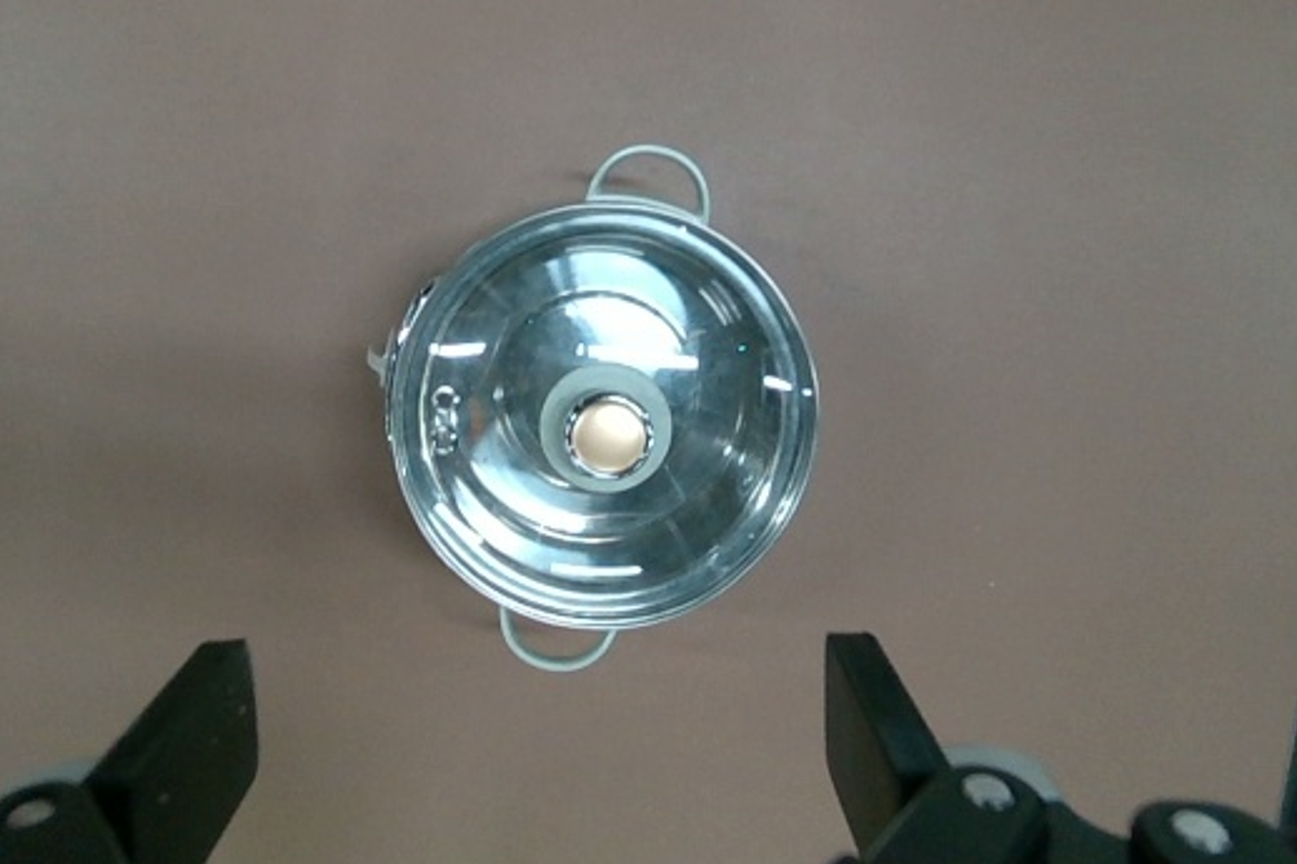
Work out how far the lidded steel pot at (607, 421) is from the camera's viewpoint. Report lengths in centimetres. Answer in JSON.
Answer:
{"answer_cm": 49.4}
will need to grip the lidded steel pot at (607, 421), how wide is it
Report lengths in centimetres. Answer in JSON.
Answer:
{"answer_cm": 24.6}
